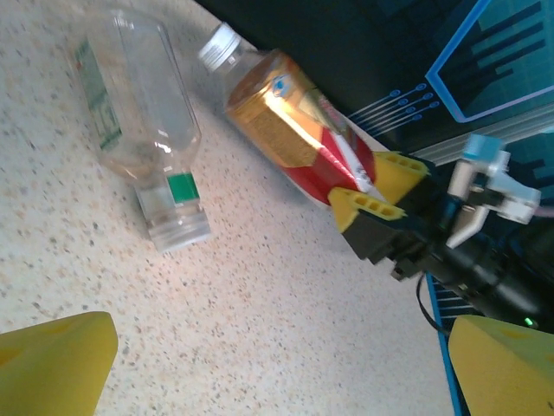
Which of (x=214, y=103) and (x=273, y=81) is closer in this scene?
(x=273, y=81)

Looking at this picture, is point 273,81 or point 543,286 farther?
point 543,286

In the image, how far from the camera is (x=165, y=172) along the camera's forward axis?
0.22m

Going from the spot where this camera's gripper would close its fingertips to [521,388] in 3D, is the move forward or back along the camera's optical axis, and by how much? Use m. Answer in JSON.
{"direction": "back", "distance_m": 0.027}

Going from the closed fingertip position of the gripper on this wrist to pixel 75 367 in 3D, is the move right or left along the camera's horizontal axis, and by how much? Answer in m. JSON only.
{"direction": "left", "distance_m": 0.048}

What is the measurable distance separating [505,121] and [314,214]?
53.0cm

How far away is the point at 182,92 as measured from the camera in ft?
0.83

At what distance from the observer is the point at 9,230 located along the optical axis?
0.611 ft

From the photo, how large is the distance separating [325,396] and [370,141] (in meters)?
0.47

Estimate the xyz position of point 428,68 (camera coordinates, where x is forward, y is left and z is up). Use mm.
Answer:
(525, -239, 217)

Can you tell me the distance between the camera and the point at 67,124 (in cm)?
22.5

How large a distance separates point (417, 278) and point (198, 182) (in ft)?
1.74

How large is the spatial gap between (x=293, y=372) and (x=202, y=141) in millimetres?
240

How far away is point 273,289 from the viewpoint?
34.0 cm

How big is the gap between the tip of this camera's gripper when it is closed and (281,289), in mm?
260

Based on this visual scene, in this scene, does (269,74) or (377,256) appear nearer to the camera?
(269,74)

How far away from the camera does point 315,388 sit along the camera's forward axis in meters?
0.35

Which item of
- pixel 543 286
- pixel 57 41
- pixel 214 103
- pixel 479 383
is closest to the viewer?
pixel 479 383

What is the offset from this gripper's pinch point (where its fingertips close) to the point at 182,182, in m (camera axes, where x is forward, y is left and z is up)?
(0.135, 0.065, 0.051)

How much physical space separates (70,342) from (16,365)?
1.2 centimetres

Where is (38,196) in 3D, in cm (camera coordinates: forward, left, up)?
(20.1, 14.4, 0.7)

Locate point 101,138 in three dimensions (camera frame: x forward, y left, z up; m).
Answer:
(0.217, 0.114, 0.045)

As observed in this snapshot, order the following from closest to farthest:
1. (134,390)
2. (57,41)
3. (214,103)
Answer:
(134,390), (57,41), (214,103)

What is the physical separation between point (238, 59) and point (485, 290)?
27.6 cm

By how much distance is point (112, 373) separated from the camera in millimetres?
206

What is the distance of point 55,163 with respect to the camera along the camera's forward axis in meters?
0.21

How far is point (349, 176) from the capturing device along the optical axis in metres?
0.29
